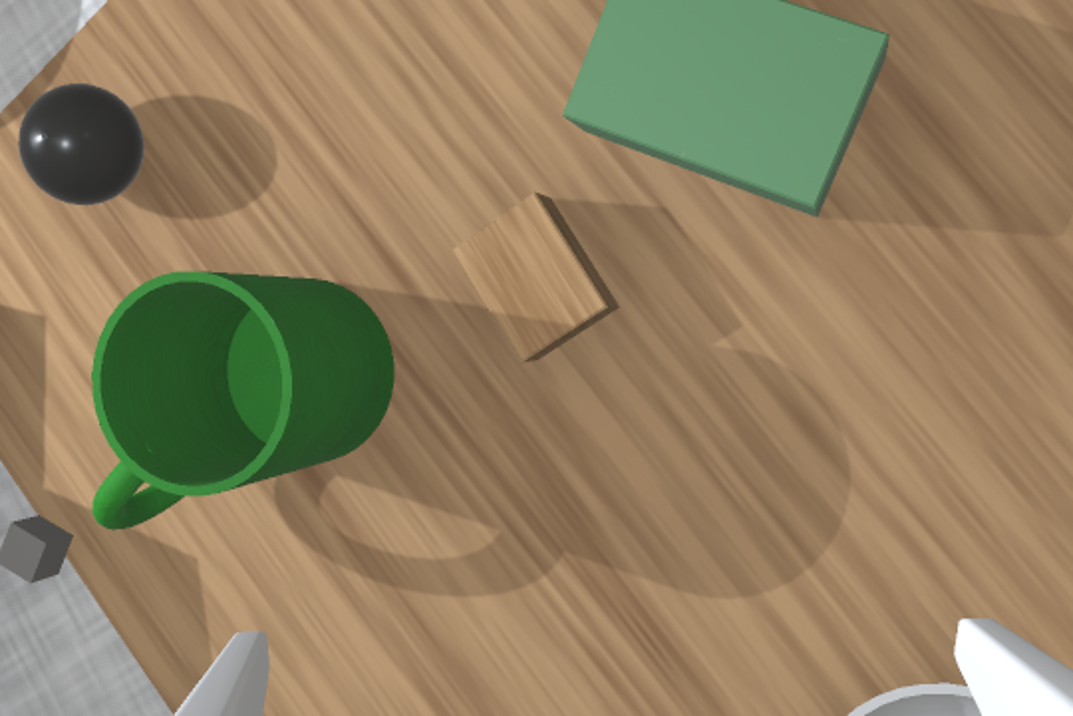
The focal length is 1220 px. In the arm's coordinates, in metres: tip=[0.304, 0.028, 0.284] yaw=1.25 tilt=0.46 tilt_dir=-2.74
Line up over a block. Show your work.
Block: pixel (535, 277)
Going straight down, the gripper lands at: (777, 404)
Offset right in the picture ≈ -0.073 m
Offset up in the picture ≈ 0.041 m
Picture right, in the arm's axes = (cos(yaw), sin(yaw)) = (cos(1.25), sin(1.25)) = (0.315, 0.949)
Picture up, in the arm's axes = (-sin(yaw), cos(yaw)) = (-0.949, 0.315)
Move = offset right × picture right + offset up × picture up = -0.073 × (0.315, 0.949) + 0.041 × (-0.949, 0.315) = (-0.062, -0.056) m
Goal = tip + move = (0.304, 0.028) + (-0.062, -0.056) = (0.242, -0.028) m
Length of the move = √((-0.062)² + (-0.056)²) = 0.084 m
Lined up before moving (within 0.02 m)? 0.084 ≥ 0.02, so no
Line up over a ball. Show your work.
Ball: pixel (80, 144)
Going straight down, the gripper lands at: (777, 404)
Offset right in the picture ≈ -0.228 m
Offset up in the picture ≈ 0.090 m
Picture right, in the arm's axes = (cos(yaw), sin(yaw)) = (cos(1.25), sin(1.25)) = (0.315, 0.949)
Picture up, in the arm's axes = (-sin(yaw), cos(yaw)) = (-0.949, 0.315)
Move = offset right × picture right + offset up × picture up = -0.228 × (0.315, 0.949) + 0.090 × (-0.949, 0.315) = (-0.157, -0.188) m
Goal = tip + move = (0.304, 0.028) + (-0.157, -0.188) = (0.147, -0.160) m
Length of the move = √((-0.157)² + (-0.188)²) = 0.245 m
Lined up before moving (within 0.02 m)? 0.245 ≥ 0.02, so no
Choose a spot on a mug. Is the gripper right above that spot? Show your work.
Mug: pixel (223, 384)
Going straight down, the gripper lands at: (777, 404)
Offset right in the picture ≈ -0.192 m
Offset up in the picture ≈ 0.006 m
Picture right, in the arm's axes = (cos(yaw), sin(yaw)) = (cos(1.25), sin(1.25)) = (0.315, 0.949)
Picture up, in the arm's axes = (-sin(yaw), cos(yaw)) = (-0.949, 0.315)
Move = offset right × picture right + offset up × picture up = -0.192 × (0.315, 0.949) + 0.006 × (-0.949, 0.315) = (-0.066, -0.180) m
Goal = tip + move = (0.304, 0.028) + (-0.066, -0.180) = (0.238, -0.152) m
Length of the move = √((-0.066)² + (-0.180)²) = 0.192 m
Lined up (within 0.02 m)? 0.192 ≥ 0.02, so no
